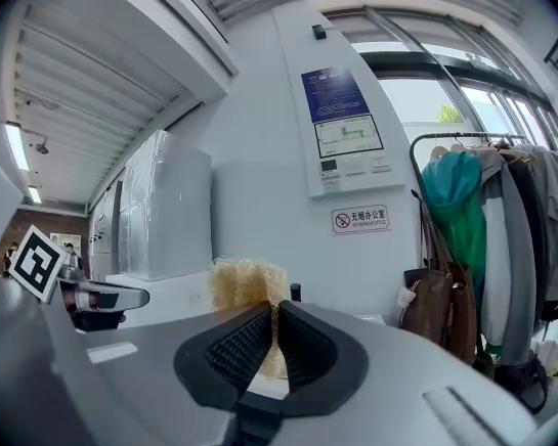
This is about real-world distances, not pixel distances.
point (325, 88) to point (227, 160) straight line ... 74.1 cm
distance between point (322, 229) and point (299, 197) ... 18.8 cm
spatial distance point (387, 274) to point (280, 119) ... 99.9 cm
point (346, 183) compared to point (280, 119), nearer ... point (346, 183)
point (227, 160) camera distance ... 93.7 cm
farther target (point (387, 274), point (325, 88)) ... point (325, 88)
